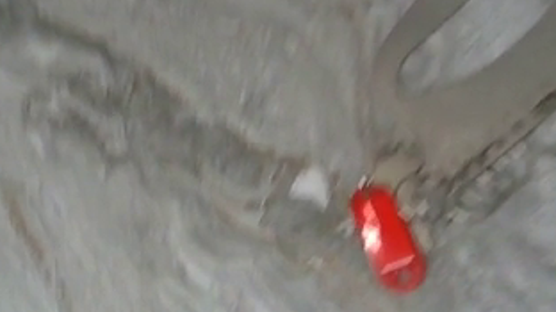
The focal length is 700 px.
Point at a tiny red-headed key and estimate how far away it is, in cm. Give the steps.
Location: (387, 238)
Endpoints: (366, 186), (408, 290)
Apparent size = √((408 − 366)² + (290 − 186)²) = 112 px
Physical size ≈ 4.8 cm
Depth = focal length × physical size / apparent size = 700 × 4.8 / 112 = 30.0 cm
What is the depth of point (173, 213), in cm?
38.4
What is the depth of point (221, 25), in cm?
39.8
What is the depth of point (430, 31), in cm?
32.8
